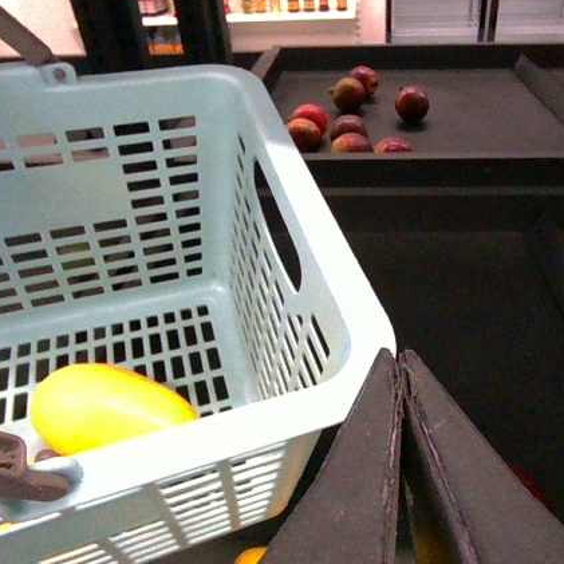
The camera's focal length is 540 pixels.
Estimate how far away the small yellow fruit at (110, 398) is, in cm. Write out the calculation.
Actual span ~ 8.2 cm
Edge pixels: (30, 420), (161, 385)
Span in pixels = sqrt((161 - 30)**2 + (420 - 385)**2) = 136 px
Depth = focal length * actual span / span in pixels = 540 * 8.2 / 136 = 32.6 cm
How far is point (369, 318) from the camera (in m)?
0.215
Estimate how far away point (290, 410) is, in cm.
17.9
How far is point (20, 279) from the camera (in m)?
0.398
